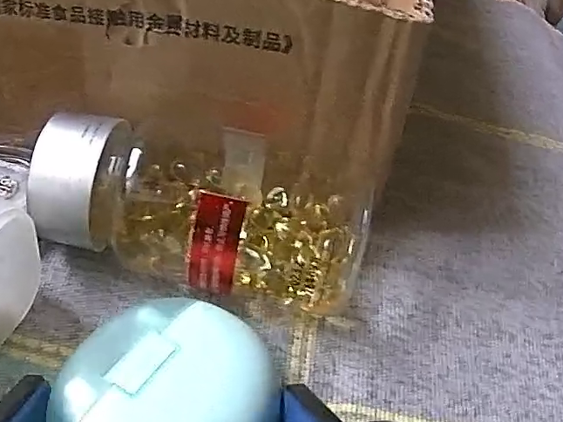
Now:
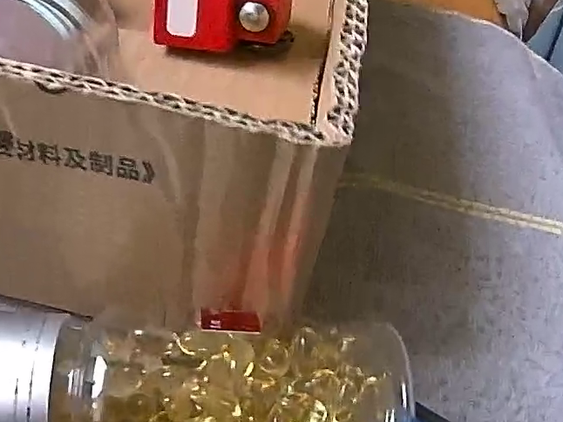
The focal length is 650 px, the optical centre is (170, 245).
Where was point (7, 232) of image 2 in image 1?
[161, 105]
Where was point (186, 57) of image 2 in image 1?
hidden
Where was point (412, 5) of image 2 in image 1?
out of view
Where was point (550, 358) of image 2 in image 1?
out of view
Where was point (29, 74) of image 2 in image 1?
out of view
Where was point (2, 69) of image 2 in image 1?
out of view
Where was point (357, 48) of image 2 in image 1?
out of view
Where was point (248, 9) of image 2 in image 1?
out of view
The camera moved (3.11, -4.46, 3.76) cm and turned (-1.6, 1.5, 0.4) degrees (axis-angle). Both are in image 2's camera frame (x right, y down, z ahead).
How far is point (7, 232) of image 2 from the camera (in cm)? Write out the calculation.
Same point in image 1: (161, 105)
Lens distortion: small
Without the rotation = (161, 105) rotated by (1.6, -1.5, -0.4) degrees = (143, 86)
Parallax in y = 86 − 232 = -146 px
Pixels from centre = 86 − 245 = -159 px
Depth = (focal length × move down − pixels from centre × move ahead) ÷ parallax = (650 × (-4.46) − (-159) × 3.76) ÷ (-146) = (-2899 − (-597.84)) ÷ (-146) = -2301.16 ÷ (-146) = 15.8 cm
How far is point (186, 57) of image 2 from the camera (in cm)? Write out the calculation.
Same point in image 1: hidden, so can't triangulate
Depth ≈ 23.8 cm
